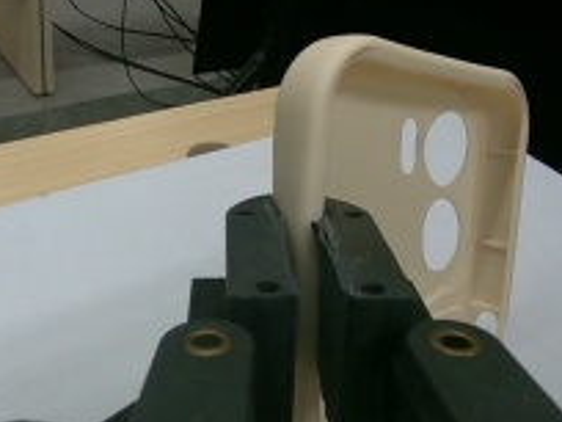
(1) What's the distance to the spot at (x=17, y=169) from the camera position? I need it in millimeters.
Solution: Roughly 429 millimeters
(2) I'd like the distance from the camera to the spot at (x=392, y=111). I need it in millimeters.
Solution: Roughly 180 millimeters
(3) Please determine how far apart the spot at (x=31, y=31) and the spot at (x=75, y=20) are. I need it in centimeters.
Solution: Roughly 56.4 centimeters
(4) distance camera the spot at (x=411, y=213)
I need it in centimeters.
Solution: Roughly 19.6 centimeters
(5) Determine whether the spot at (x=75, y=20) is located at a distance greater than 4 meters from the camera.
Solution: No
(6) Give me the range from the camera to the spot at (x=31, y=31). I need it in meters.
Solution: Roughly 1.608 meters
